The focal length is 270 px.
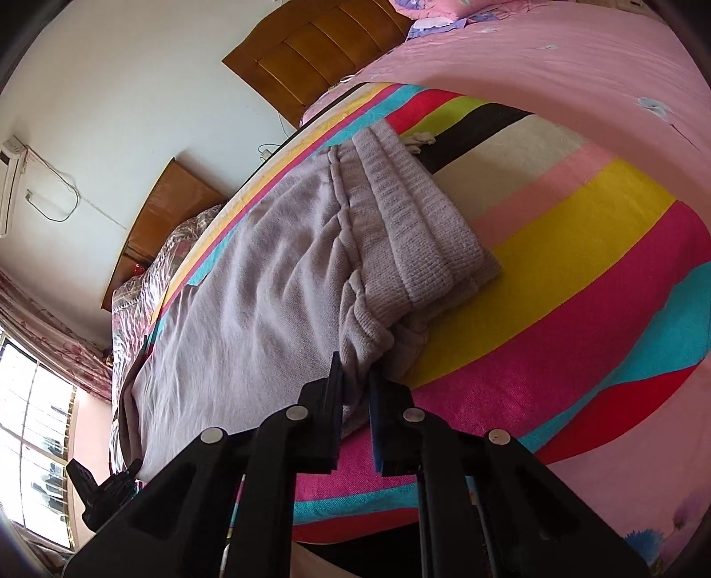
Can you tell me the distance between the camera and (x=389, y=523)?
9.2cm

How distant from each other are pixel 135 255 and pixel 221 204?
2.722ft

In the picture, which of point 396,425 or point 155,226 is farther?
point 155,226

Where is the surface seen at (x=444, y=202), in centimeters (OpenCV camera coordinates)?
(4.3, -4.6, 12.7)

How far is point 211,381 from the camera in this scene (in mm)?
209

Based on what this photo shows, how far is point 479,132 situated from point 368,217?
12.4 centimetres

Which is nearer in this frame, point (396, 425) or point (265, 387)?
point (396, 425)

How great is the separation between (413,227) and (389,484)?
12.0cm

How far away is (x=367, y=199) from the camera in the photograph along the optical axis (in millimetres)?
154

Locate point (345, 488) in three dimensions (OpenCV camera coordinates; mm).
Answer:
(-6, 97, 112)

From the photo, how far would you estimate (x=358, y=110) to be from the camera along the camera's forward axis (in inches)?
13.28

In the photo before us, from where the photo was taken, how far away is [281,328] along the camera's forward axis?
154mm

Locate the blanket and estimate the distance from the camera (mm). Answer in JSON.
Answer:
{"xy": [577, 249], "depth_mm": 99}

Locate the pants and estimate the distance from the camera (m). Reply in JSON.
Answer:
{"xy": [249, 276], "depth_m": 0.197}

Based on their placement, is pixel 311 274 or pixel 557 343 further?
pixel 311 274

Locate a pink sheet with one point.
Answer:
[577, 57]

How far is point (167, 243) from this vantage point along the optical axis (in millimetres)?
1398

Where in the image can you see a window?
(31, 427)

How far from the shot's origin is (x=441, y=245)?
0.375 ft

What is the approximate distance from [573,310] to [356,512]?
13.9 centimetres

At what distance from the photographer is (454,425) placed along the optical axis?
0.103 meters
